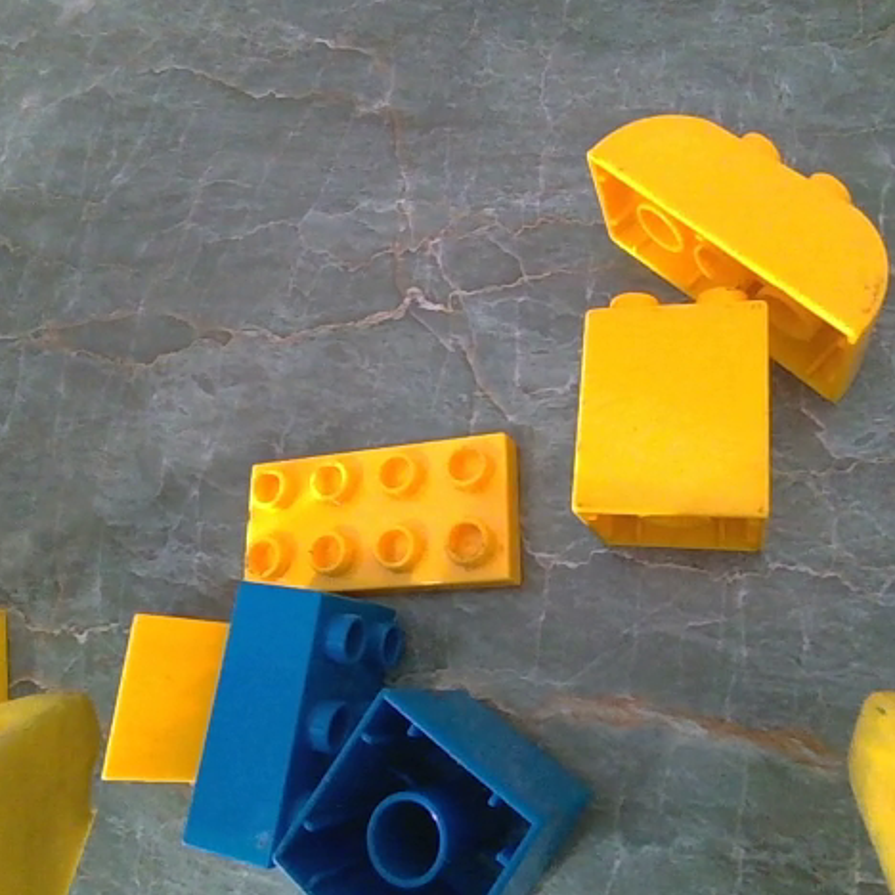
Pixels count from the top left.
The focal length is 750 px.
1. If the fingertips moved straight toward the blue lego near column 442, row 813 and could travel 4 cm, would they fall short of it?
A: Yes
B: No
B
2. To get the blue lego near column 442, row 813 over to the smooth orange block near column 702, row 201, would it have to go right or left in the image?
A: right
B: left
A
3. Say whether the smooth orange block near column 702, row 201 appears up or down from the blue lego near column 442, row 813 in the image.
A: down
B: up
B
